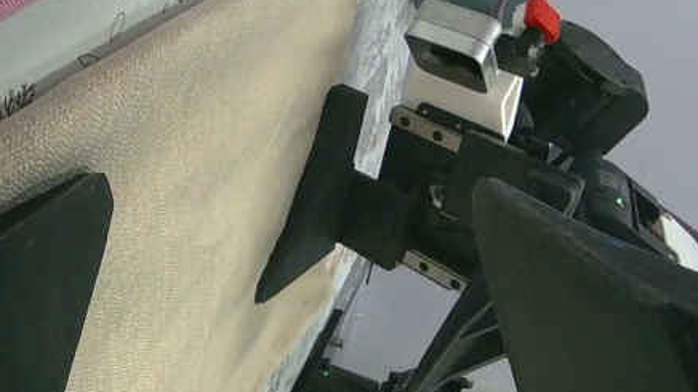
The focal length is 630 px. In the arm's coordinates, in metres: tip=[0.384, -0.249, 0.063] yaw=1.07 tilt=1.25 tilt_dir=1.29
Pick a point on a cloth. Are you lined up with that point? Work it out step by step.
Cloth: pixel (197, 120)
Spot straight below the gripper: (135, 152)
Gap right in the picture ≈ 0.031 m
Gap up in the picture ≈ -0.013 m (measured parallel to the ground, though from here the point appears above the landing spot)
Picture right, in the arm's axes = (cos(yaw), sin(yaw)) = (cos(1.07), sin(1.07)) = (0.480, 0.877)
Picture up, in the arm's axes = (-sin(yaw), cos(yaw)) = (-0.877, 0.480)
Move = gap right × picture right + gap up × picture up = 0.031 × (0.480, 0.877) + (-0.013) × (-0.877, 0.480) = (0.026, 0.021) m
Target = tip + move = (0.384, -0.249) + (0.026, 0.021) = (0.410, -0.228) m
Length of the move = √(0.026² + 0.021²) = 0.033 m
Lined up (within 0.02 m)? 0.033 ≥ 0.02, so no
